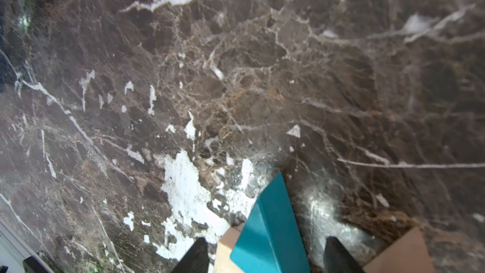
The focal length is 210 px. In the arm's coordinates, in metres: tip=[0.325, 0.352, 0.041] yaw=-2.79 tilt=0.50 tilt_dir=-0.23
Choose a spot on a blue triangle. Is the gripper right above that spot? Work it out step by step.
Blue triangle: pixel (272, 234)
Going straight down, the gripper lands at: (266, 249)
Gap right in the picture ≈ 0.003 m
Gap up in the picture ≈ 0.008 m
Picture right, in the arm's axes = (cos(yaw), sin(yaw)) = (cos(-2.79), sin(-2.79)) = (-0.939, -0.344)
Picture up, in the arm's axes = (-sin(yaw), cos(yaw)) = (0.344, -0.939)
Move = gap right × picture right + gap up × picture up = 0.003 × (-0.939, -0.344) + 0.008 × (0.344, -0.939) = (0.000, -0.009) m
Target = tip + move = (0.325, 0.352) + (0.000, -0.009) = (0.325, 0.343) m
Length of the move = √(0.000² + (-0.009)²) = 0.009 m
Lined up (within 0.02 m)? 0.009 < 0.02, so yes
